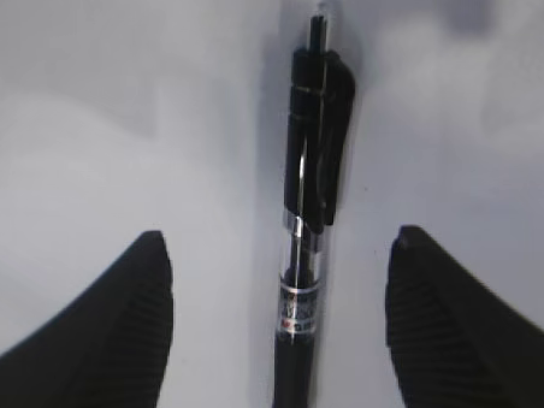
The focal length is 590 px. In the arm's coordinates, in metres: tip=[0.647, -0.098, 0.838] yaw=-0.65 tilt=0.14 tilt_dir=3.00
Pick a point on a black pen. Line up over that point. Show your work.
Black pen: at (307, 218)
Where the gripper would land: (288, 159)
Error right in the picture ~ 0.006 m
Error up in the picture ~ -0.017 m
Picture right, in the arm's axes = (cos(yaw), sin(yaw)) = (cos(-0.65), sin(-0.65)) = (0.796, -0.605)
Picture up, in the arm's axes = (-sin(yaw), cos(yaw)) = (0.605, 0.796)
Move = error right * picture right + error up * picture up = 0.006 * (0.796, -0.605) + (-0.017) * (0.605, 0.796) = (-0.006, -0.017) m
Goal = tip + move = (0.647, -0.098) + (-0.006, -0.017) = (0.641, -0.115) m
Length of the move = sqrt((-0.006)**2 + (-0.017)**2) = 0.018 m
Lined up already (within 0.02 m)? 0.018 < 0.02, so yes
